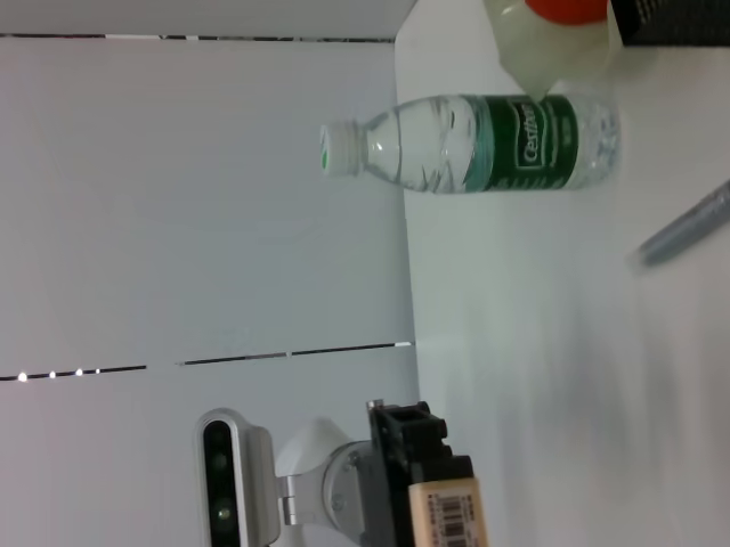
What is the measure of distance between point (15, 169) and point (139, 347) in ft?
0.833

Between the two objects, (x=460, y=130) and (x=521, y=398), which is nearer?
(x=460, y=130)

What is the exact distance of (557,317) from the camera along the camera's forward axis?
1.690 feet

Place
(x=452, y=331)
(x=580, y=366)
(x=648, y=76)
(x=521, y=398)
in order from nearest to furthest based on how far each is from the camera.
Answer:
(x=648, y=76), (x=580, y=366), (x=521, y=398), (x=452, y=331)

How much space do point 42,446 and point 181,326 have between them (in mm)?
211

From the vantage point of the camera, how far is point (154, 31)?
839 millimetres

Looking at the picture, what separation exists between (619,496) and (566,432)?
0.234 feet

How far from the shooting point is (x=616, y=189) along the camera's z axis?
429 millimetres

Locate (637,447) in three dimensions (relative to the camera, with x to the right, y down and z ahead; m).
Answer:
(0.161, 0.105, 0.425)

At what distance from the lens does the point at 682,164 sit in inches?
14.41

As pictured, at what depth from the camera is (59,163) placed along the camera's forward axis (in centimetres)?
83.0

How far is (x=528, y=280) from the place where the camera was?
0.558 meters

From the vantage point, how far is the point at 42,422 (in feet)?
2.723

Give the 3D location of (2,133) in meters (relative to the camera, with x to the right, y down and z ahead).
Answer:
(-0.433, -0.165, 0.816)

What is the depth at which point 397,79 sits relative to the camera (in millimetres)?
914

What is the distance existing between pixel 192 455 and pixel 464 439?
0.351 meters

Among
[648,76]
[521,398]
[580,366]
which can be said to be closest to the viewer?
[648,76]

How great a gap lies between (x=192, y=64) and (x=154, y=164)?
133 mm

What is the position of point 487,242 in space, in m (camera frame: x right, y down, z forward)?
(0.106, -0.030, 0.640)

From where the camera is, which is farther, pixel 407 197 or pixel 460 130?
pixel 407 197

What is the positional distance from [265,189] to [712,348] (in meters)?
0.633

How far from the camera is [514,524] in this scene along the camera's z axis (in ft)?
2.030
